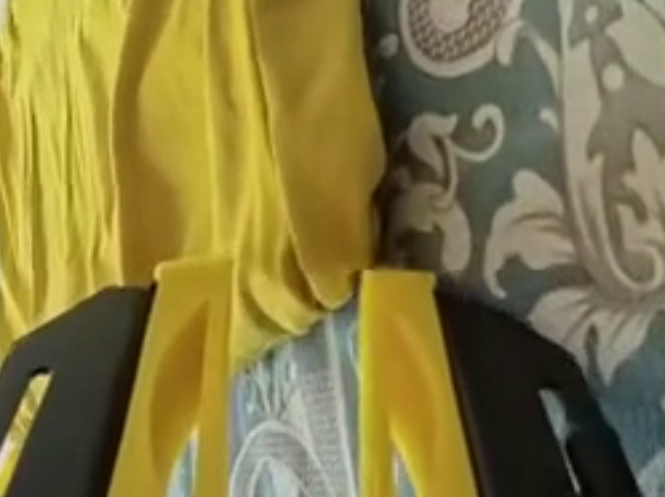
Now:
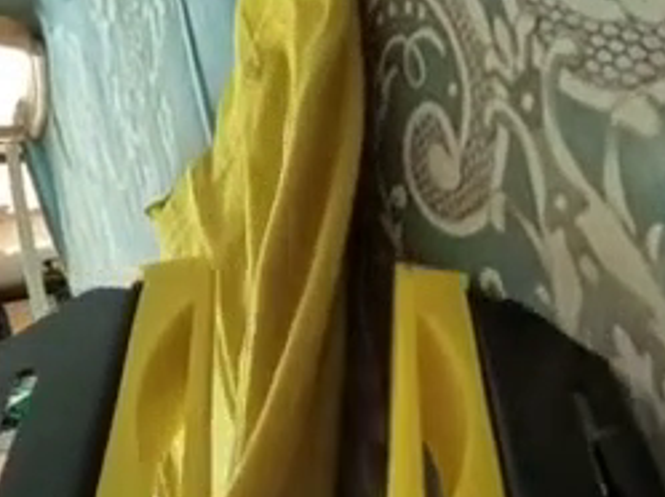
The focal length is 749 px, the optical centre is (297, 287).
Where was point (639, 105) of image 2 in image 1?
out of view
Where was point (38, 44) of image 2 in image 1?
out of view
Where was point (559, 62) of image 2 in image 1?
out of view
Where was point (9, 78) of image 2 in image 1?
out of view
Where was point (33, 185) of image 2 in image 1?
out of view
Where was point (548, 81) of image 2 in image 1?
out of view
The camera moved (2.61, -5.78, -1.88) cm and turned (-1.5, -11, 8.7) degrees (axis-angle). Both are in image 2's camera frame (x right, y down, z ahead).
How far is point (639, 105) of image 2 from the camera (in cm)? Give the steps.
Same point in image 1: out of view, so can't triangulate
Depth by eye ≈ 13.2 cm
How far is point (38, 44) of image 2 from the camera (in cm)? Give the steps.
Same point in image 1: out of view, so can't triangulate
Depth by eye ≈ 139.4 cm
